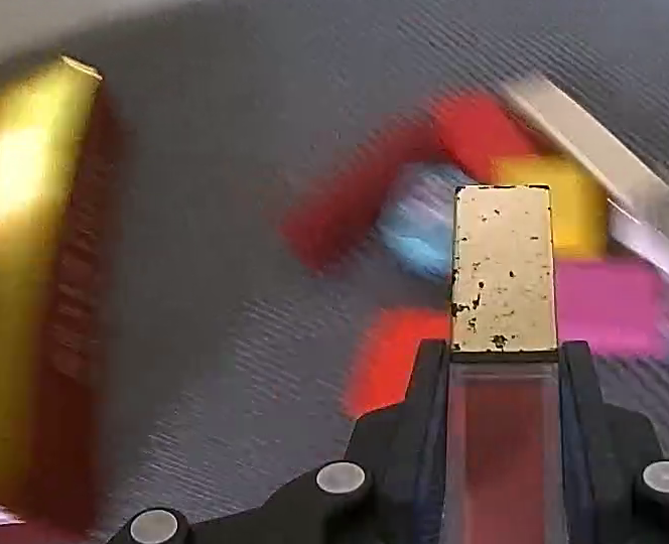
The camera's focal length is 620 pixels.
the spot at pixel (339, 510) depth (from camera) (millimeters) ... 75
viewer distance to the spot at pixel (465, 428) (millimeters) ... 106
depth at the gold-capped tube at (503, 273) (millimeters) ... 112
